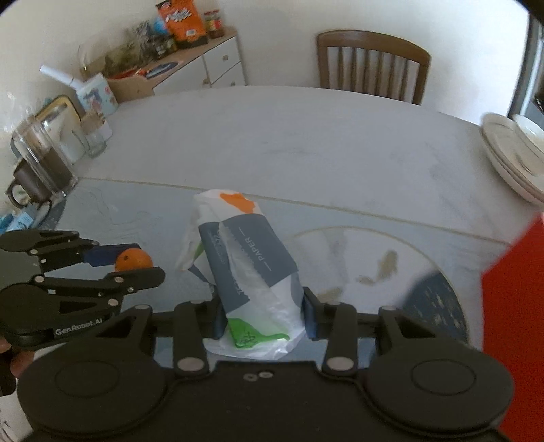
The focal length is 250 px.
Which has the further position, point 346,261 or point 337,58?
point 337,58

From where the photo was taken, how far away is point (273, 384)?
50mm

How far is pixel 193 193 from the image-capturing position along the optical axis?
311 millimetres

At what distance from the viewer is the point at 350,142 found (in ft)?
1.081

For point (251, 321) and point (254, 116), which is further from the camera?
point (254, 116)

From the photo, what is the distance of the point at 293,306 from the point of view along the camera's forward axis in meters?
0.111

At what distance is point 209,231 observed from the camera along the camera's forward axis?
118 millimetres

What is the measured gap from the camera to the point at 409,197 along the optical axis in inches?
10.33

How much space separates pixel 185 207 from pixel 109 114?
1.724 ft

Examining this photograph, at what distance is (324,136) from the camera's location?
1.124 feet

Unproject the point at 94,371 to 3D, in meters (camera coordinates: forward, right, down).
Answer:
(0.044, -0.042, 0.034)

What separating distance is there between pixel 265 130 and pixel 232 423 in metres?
0.386

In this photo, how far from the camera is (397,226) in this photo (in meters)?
0.243

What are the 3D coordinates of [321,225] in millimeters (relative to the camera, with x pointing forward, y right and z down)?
(258, 55, -7)

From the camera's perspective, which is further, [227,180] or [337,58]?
[337,58]

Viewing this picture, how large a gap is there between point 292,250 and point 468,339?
7.83 inches

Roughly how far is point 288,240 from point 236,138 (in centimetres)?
20.3
